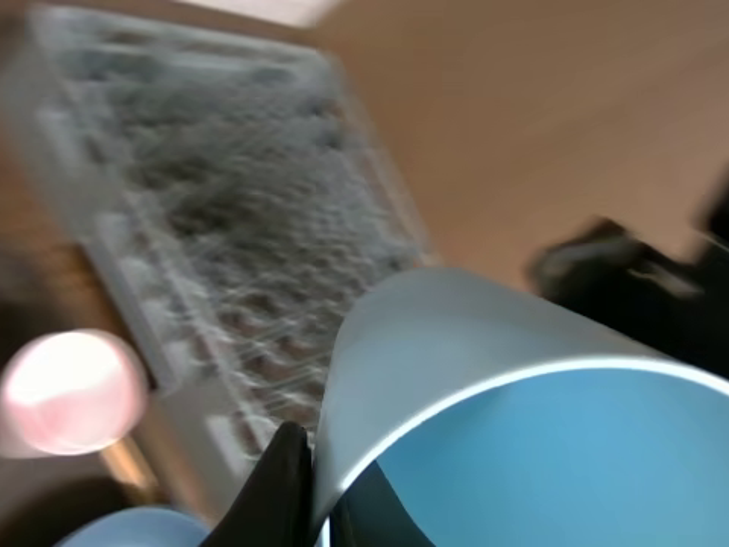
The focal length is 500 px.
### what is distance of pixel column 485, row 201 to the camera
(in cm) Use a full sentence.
In camera coordinates, pixel column 485, row 201 has a depth of 93.3cm.

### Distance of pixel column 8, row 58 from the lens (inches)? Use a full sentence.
Pixel column 8, row 58 appears at a camera distance of 14.7in.

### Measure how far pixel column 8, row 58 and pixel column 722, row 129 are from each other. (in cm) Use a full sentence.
The segment joining pixel column 8, row 58 and pixel column 722, row 129 has a length of 90.3cm.

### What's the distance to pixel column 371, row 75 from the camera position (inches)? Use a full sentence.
Along the camera's viewing axis, pixel column 371, row 75 is 37.0in out.

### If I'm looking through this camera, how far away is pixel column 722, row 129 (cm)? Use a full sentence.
The z-distance from the camera to pixel column 722, row 129 is 76.8cm.

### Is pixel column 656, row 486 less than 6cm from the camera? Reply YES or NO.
NO.

